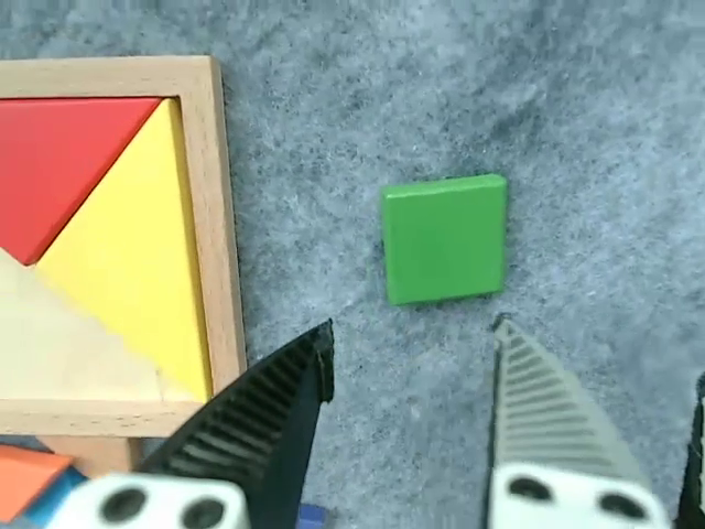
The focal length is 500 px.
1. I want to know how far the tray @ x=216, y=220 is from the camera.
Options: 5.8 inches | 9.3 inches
5.8 inches
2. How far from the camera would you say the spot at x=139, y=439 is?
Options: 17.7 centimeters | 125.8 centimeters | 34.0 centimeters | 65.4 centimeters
17.7 centimeters
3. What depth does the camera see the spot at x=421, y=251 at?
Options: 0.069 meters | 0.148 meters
0.148 meters
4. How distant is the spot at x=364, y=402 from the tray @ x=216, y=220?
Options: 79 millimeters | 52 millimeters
79 millimeters
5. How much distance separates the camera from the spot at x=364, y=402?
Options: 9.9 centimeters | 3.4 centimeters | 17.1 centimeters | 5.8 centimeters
17.1 centimeters
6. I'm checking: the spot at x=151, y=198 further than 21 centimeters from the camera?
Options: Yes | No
No
